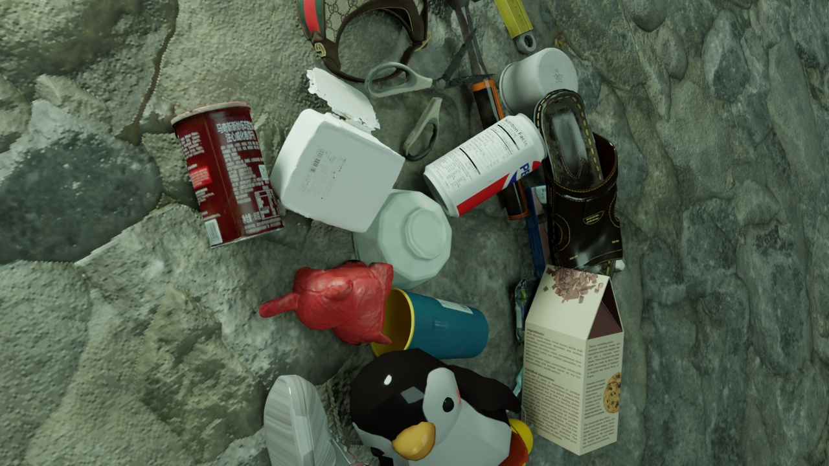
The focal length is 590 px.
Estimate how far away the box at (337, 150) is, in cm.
61.6
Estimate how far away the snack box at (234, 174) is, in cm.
54.7
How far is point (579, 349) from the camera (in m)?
0.69
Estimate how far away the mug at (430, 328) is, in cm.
65.7
